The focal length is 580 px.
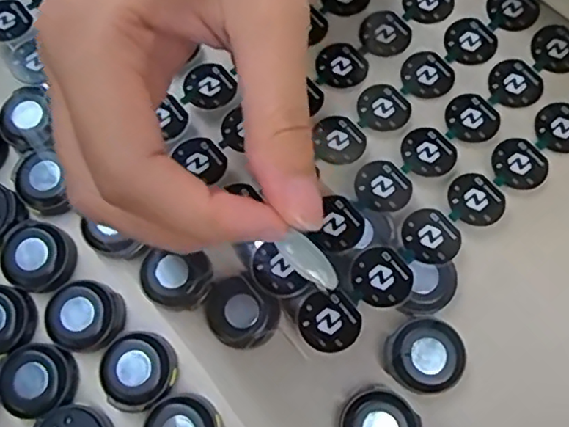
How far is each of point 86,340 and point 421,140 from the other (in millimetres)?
165

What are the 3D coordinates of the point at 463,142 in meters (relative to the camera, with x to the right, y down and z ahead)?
(0.079, -0.031, 0.255)

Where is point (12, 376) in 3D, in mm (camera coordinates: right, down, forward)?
(-109, 65, 232)

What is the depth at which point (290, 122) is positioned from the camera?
0.156 m

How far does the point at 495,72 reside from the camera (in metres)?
0.265

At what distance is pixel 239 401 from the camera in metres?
0.234

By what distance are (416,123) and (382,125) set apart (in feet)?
0.051

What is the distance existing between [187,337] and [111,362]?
0.104 feet

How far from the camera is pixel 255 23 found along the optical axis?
0.496ft

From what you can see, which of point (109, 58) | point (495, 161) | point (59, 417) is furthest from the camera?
point (495, 161)

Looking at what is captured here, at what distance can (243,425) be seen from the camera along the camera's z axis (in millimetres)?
231

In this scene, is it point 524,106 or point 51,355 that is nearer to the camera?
point 51,355

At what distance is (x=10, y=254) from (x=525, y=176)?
0.733 ft

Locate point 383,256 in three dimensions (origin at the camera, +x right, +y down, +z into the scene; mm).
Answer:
(40, 17, 233)

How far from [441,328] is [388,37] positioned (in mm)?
137

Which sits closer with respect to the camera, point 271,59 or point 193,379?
point 271,59

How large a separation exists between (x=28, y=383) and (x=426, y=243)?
0.555ft

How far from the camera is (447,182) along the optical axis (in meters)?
0.248

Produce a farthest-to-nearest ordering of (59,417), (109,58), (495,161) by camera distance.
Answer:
(495,161) > (59,417) > (109,58)

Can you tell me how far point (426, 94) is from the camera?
263mm

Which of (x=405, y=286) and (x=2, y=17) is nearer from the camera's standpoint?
(x=405, y=286)

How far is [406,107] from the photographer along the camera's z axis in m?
0.261

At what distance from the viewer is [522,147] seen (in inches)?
10.00
